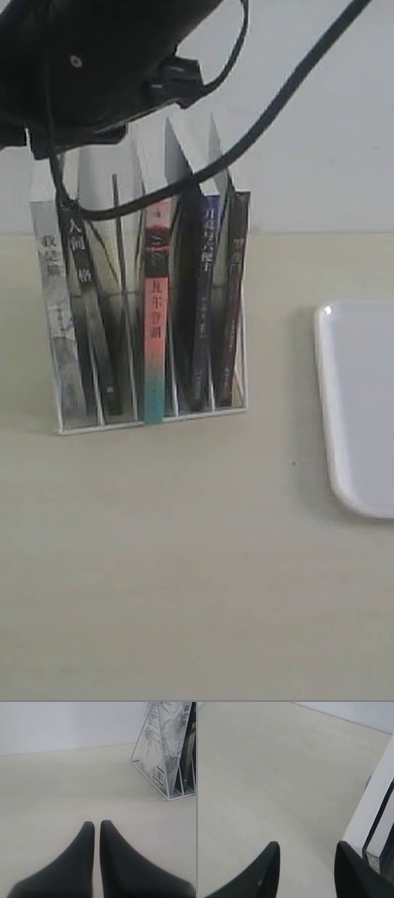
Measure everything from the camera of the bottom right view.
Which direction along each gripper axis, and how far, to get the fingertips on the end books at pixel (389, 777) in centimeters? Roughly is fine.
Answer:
7 cm right, then 2 cm up, then 9 cm forward
